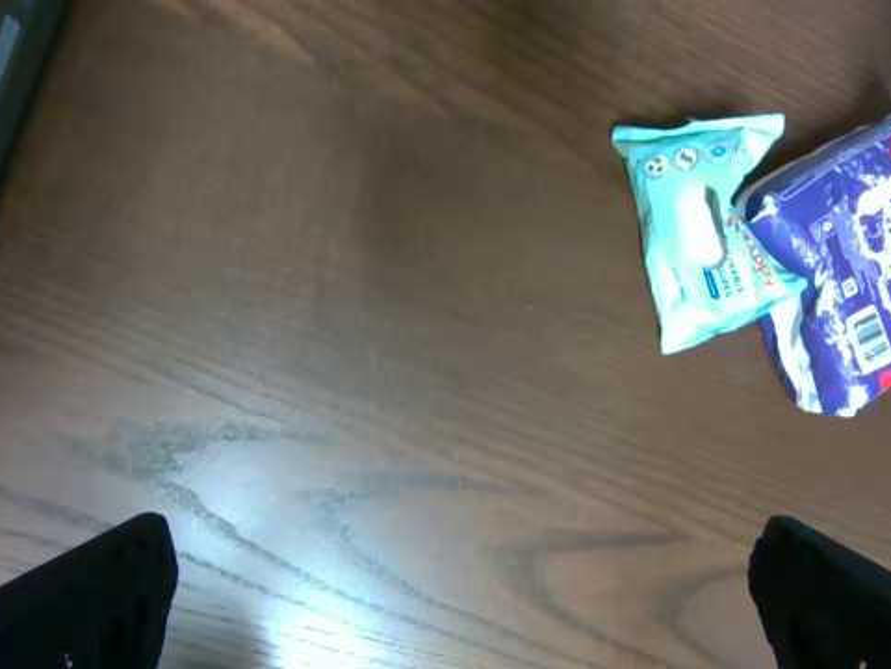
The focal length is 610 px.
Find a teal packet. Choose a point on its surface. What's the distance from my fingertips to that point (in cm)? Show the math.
Where the fingertips would meet: at (456, 549), depth ≈ 9.5 cm
Teal packet: at (721, 281), depth ≈ 32.3 cm
Ahead = object depth - fingertip depth = 32.3 - 9.5 = 22.8 cm
Right of the fingertips ≈ 14.0 cm
Down from the fingertips ≈ -6.3 cm
Distance = √(ahead² + right² + down²) = √(22.8² + 14.0² + (-6.3)²) = 27.5 cm
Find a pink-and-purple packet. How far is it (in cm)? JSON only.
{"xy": [864, 216], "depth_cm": 30.6}
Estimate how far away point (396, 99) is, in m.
0.319
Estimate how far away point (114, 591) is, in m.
0.080
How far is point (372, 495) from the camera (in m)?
0.321
